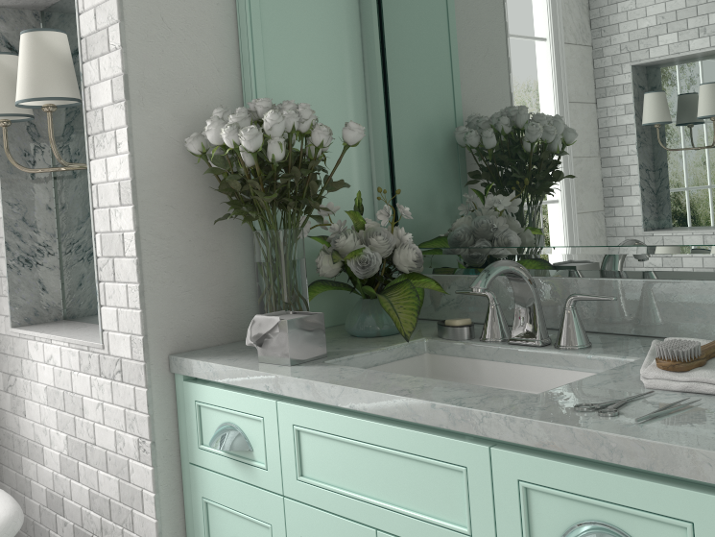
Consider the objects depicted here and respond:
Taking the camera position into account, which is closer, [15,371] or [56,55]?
[56,55]

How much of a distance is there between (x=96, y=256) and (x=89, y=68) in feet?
1.68

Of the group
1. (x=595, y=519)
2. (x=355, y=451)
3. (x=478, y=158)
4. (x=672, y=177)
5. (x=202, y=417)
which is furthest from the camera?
(x=478, y=158)

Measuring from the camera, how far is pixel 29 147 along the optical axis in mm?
2892

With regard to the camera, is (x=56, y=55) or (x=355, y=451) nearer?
(x=355, y=451)

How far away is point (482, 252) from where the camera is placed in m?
2.33

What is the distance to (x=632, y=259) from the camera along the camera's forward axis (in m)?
1.99

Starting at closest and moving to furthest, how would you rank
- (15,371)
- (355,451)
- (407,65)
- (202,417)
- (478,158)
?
1. (355,451)
2. (202,417)
3. (478,158)
4. (407,65)
5. (15,371)

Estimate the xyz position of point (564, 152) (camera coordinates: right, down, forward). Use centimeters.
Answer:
(52, -29, 211)

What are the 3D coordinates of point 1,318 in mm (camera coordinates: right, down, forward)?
(-1229, 171, 2942)

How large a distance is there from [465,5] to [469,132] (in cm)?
35

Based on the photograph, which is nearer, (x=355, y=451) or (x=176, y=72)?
(x=355, y=451)

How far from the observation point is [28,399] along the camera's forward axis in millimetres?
2819

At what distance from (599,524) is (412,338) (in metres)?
0.95

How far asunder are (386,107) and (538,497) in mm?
1458

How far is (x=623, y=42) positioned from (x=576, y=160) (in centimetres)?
30

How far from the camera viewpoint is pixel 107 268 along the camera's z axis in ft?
7.51

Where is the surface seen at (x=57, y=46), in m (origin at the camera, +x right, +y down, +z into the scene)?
(-0.85, -0.62, 2.34)

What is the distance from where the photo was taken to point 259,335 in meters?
2.00

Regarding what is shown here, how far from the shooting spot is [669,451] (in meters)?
1.20

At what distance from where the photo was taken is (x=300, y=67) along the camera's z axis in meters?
2.43

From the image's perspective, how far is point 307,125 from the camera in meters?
2.07

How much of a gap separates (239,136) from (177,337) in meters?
0.58
